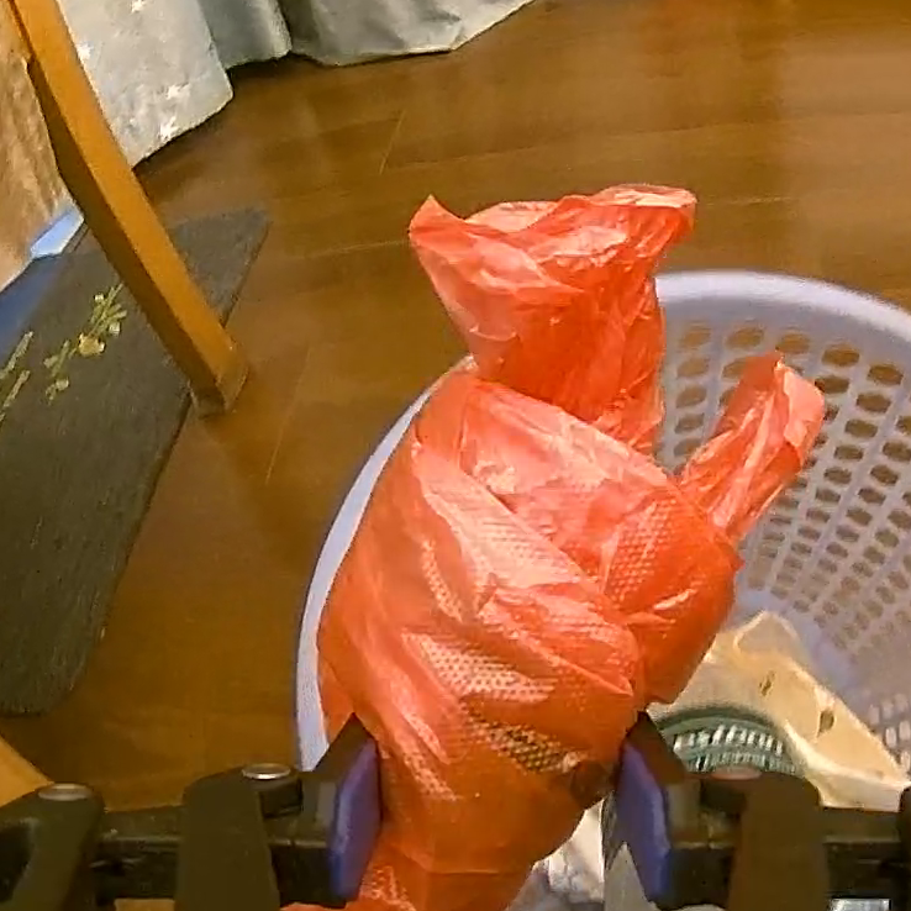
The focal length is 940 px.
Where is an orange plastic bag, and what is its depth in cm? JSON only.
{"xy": [531, 585], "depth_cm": 13.4}
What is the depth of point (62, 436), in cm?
73.5
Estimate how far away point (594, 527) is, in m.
0.138
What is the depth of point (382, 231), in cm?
84.1
